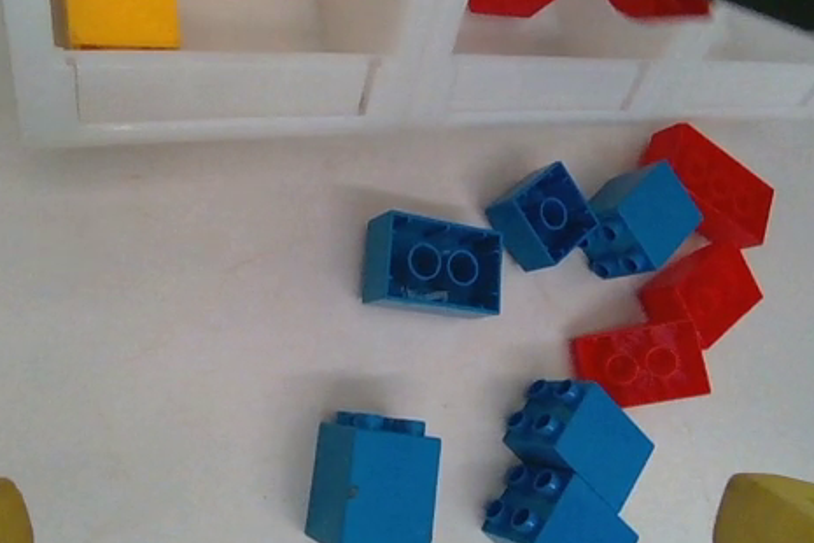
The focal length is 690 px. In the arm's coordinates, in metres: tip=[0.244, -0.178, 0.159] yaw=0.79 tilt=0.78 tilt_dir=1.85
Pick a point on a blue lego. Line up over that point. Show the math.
Blue lego: at (547, 521)
Spot straight below the gripper: (174, 451)
Gap right in the picture ≈ 0.123 m
Gap up in the picture ≈ -0.026 m
Picture right, in the arm's axes = (cos(yaw), sin(yaw)) = (cos(0.79), sin(0.79)) = (0.704, 0.710)
Picture up, in the arm's axes = (-sin(yaw), cos(yaw)) = (-0.710, 0.704)
Move = gap right · picture right + gap up · picture up = 0.123 · (0.704, 0.710) + (-0.026) · (-0.710, 0.704) = (0.105, 0.069) m
New position = tip + move = (0.244, -0.178) + (0.105, 0.069) = (0.349, -0.109) m
Length of the move = √(0.105² + 0.069²) = 0.126 m
Already lined up (within 0.02 m)? 0.126 ≥ 0.02, so no
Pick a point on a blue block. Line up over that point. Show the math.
Blue block: at (371, 501)
Spot straight below the gripper: (174, 451)
Gap right in the picture ≈ 0.055 m
Gap up in the picture ≈ -0.014 m
Picture right, in the arm's axes = (cos(yaw), sin(yaw)) = (cos(0.79), sin(0.79)) = (0.704, 0.710)
Picture up, in the arm's axes = (-sin(yaw), cos(yaw)) = (-0.710, 0.704)
Move = gap right · picture right + gap up · picture up = 0.055 · (0.704, 0.710) + (-0.014) · (-0.710, 0.704) = (0.049, 0.029) m
New position = tip + move = (0.244, -0.178) + (0.049, 0.029) = (0.293, -0.149) m
Length of the move = √(0.049² + 0.029²) = 0.057 m
Already lined up (within 0.02 m)? 0.057 ≥ 0.02, so no
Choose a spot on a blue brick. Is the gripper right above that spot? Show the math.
Blue brick: at (571, 428)
Spot straight below the gripper: (174, 451)
Gap right in the picture ≈ 0.134 m
Gap up in the picture ≈ 0.005 m
Picture right, in the arm's axes = (cos(yaw), sin(yaw)) = (cos(0.79), sin(0.79)) = (0.704, 0.710)
Picture up, in the arm's axes = (-sin(yaw), cos(yaw)) = (-0.710, 0.704)
Move = gap right · picture right + gap up · picture up = 0.134 · (0.704, 0.710) + 0.005 · (-0.710, 0.704) = (0.091, 0.099) m
New position = tip + move = (0.244, -0.178) + (0.091, 0.099) = (0.335, -0.079) m
Length of the move = √(0.091² + 0.099²) = 0.134 m
Lined up (within 0.02 m)? 0.134 ≥ 0.02, so no
